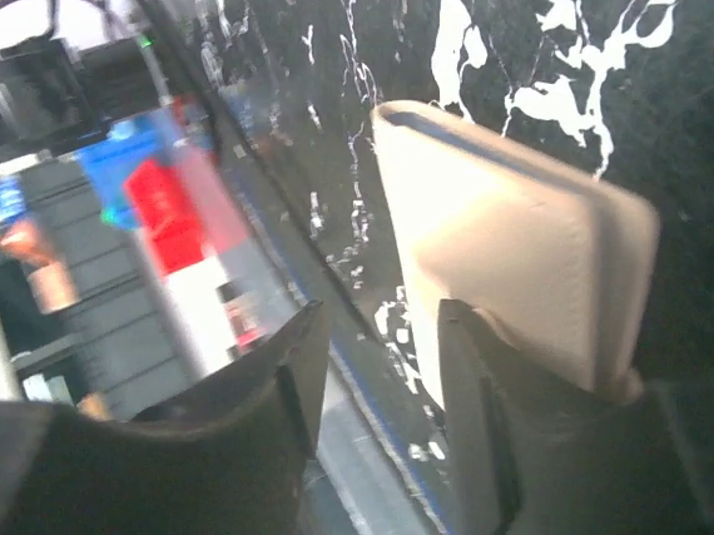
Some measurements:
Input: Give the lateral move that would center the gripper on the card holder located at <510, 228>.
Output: right by 3.2 cm
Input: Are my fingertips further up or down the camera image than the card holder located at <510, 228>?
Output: down
